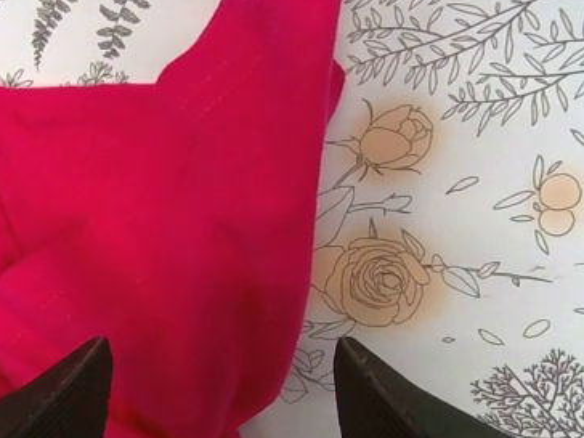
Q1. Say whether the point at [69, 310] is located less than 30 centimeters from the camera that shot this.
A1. Yes

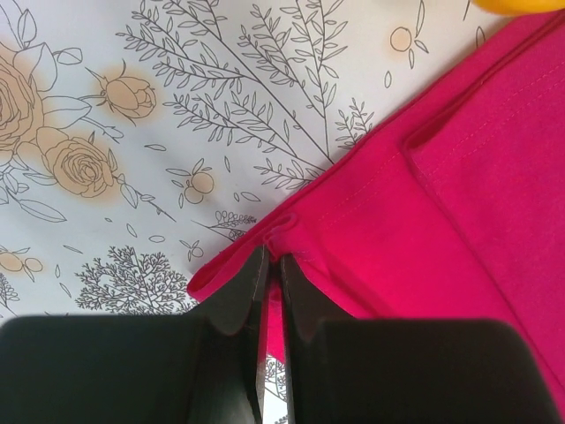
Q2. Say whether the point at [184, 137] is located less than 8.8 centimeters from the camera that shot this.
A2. No

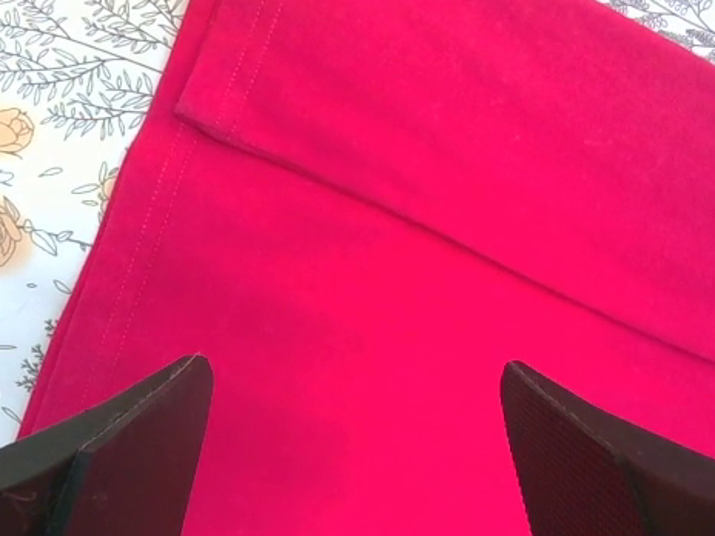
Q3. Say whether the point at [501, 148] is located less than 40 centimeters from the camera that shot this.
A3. Yes

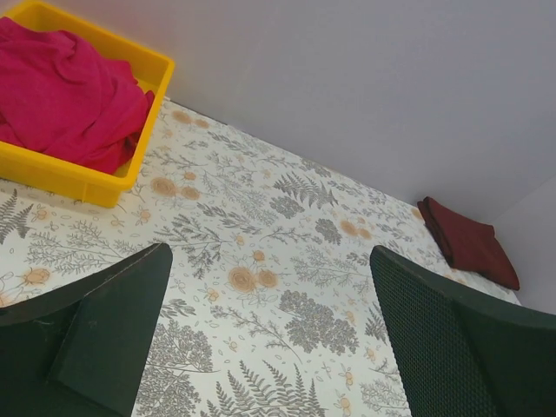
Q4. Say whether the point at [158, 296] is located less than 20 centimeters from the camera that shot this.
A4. Yes

